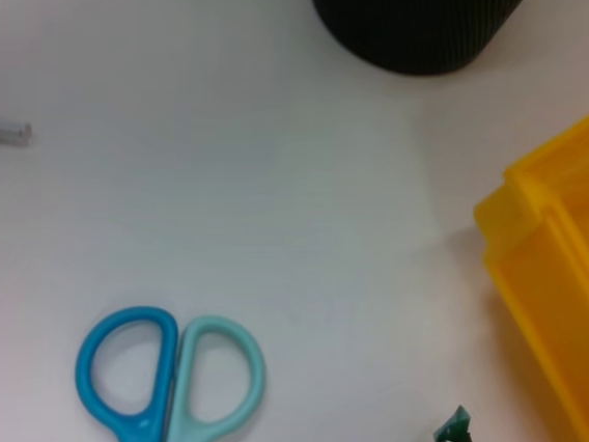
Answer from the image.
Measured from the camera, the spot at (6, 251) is 19 centimeters away.
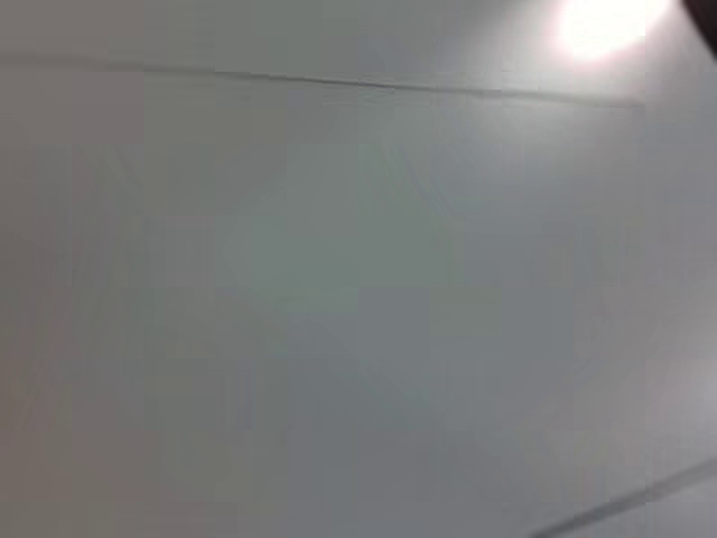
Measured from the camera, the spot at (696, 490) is 54 centimeters away.
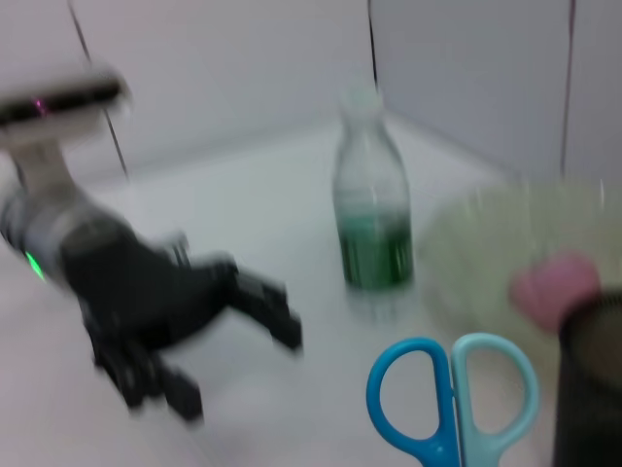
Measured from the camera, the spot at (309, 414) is 41 centimeters away.
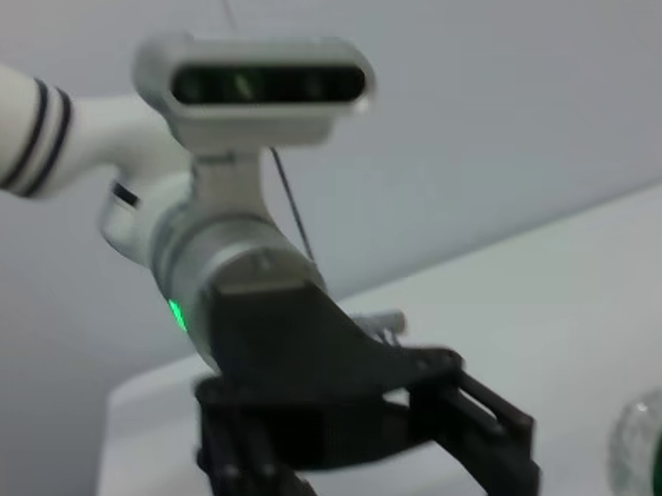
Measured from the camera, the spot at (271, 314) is 39 centimeters away.
